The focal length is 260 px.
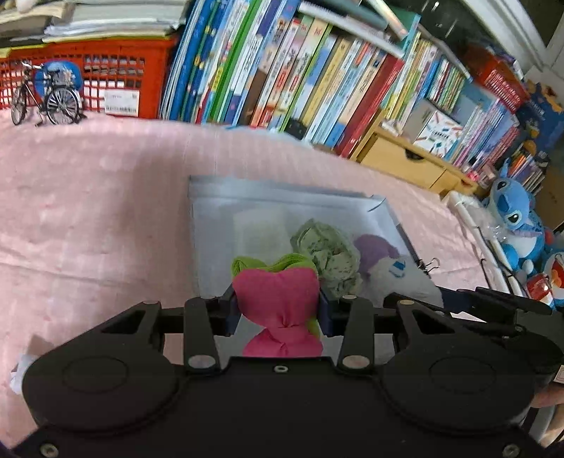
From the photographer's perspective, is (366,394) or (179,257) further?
(179,257)

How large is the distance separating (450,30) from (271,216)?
788 mm

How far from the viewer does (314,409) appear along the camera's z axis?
44mm

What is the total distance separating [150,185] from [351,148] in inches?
14.61

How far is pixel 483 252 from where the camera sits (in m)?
0.465

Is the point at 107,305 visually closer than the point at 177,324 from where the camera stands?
No

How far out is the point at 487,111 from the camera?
17.31 inches

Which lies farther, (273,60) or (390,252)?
(273,60)

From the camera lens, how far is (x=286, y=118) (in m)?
0.456

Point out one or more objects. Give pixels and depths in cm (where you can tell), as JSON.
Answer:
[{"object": "pink cloth", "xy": [88, 197], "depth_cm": 23.1}, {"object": "green rag", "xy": [326, 252], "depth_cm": 23.8}, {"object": "red crate", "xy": [88, 74], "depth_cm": 25.8}, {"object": "blue plush", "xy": [518, 215]}, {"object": "grey tray", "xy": [211, 197], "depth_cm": 29.3}, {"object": "model bicycle", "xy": [46, 102]}]

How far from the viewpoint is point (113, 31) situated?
0.692 feet

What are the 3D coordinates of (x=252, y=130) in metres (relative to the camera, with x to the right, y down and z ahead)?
(-0.050, -0.163, 0.444)

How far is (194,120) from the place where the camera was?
39.1 centimetres

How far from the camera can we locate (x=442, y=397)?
40 mm

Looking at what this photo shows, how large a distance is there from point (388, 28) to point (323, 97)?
0.182 m

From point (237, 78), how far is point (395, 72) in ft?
0.872

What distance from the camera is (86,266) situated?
19.0cm

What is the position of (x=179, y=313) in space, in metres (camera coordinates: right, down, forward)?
(-0.038, 0.034, 0.090)
